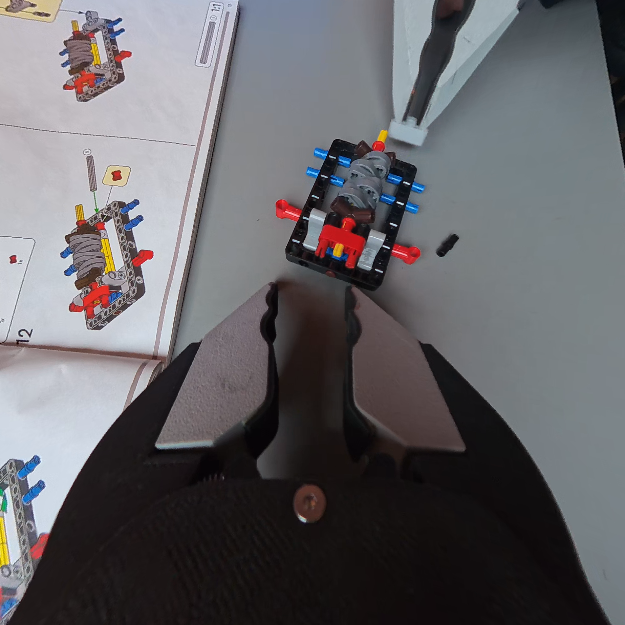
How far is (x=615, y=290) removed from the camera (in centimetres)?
16.7

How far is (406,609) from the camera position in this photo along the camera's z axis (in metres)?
0.039

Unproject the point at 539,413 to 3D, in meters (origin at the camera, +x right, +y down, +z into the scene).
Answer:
(0.122, 0.054, 0.146)

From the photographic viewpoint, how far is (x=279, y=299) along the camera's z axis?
0.153 metres

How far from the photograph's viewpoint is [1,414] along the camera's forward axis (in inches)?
4.56

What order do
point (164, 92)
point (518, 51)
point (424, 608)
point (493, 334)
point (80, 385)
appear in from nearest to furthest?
point (424, 608)
point (80, 385)
point (493, 334)
point (164, 92)
point (518, 51)

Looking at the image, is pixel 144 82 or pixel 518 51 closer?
pixel 144 82

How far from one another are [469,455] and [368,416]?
0.023 meters

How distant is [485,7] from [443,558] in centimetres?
22.4

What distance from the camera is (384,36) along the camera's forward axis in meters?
0.208

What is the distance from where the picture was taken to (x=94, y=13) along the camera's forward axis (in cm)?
19.0

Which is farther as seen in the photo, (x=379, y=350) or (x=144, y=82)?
(x=144, y=82)

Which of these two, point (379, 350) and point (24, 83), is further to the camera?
point (24, 83)

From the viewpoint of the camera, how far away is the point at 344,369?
14.6cm

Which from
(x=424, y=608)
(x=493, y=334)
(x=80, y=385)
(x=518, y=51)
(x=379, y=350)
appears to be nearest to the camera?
(x=424, y=608)

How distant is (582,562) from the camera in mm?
130

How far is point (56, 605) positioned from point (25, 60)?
287 mm

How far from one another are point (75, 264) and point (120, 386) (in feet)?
0.248

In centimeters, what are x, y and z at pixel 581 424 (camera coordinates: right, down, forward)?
(14.4, 6.0, 14.6)

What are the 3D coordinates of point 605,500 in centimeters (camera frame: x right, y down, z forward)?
(14.8, 9.5, 13.7)

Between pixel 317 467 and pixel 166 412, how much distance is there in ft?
0.295

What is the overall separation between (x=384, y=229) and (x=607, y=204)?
0.158m

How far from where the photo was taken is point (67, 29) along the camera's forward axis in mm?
185
